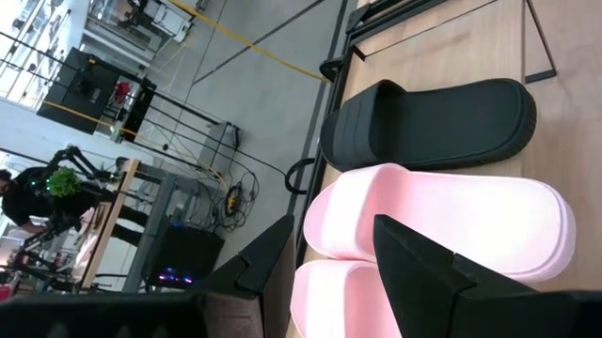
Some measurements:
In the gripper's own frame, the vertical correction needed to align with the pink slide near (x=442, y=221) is 6.8 centimetres down.
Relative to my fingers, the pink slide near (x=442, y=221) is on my right.
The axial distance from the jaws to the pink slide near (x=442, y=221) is 12.6 centimetres.
